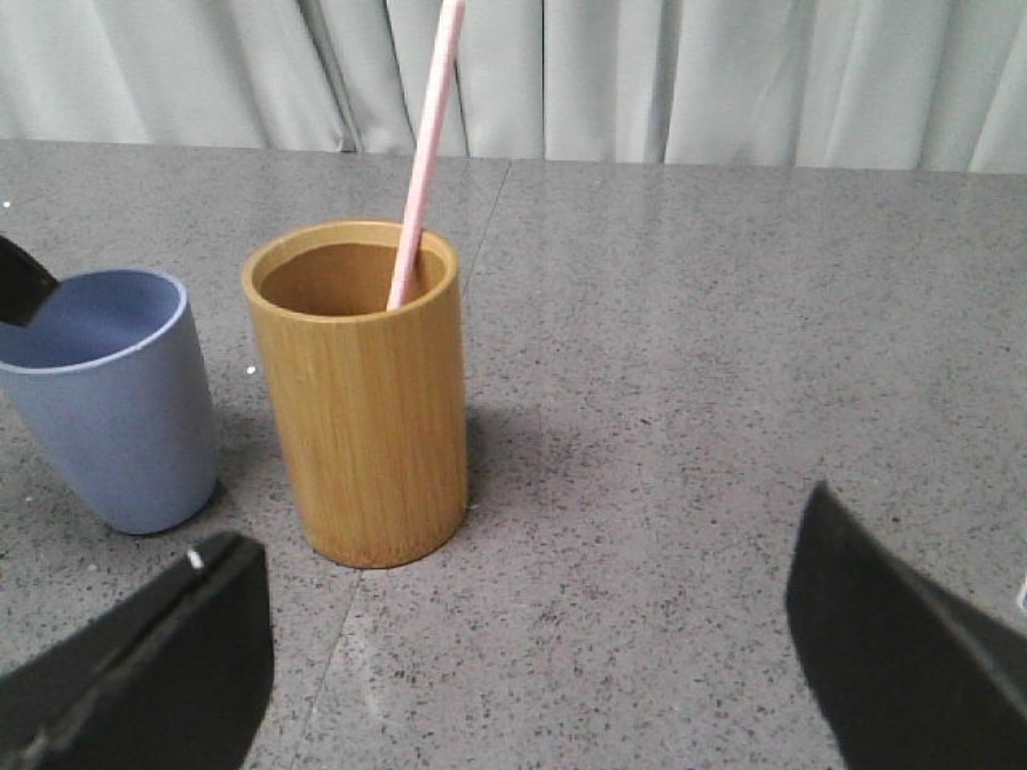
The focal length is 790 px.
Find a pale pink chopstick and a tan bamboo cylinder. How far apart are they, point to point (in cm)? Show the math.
Pale pink chopstick: pixel (414, 196), depth ≈ 30.9 cm
Tan bamboo cylinder: pixel (365, 380), depth ≈ 28.7 cm
Offset across the image ≈ 7.3 cm
Depth offset = 30.9 - 28.7 = 2.2 cm
Distance = sqrt(offset across the image^2 + depth offset^2) = sqrt(7.3^2 + 2.2^2) = 7.6 cm
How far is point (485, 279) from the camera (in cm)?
55.3
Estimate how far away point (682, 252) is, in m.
0.580
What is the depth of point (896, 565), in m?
0.095
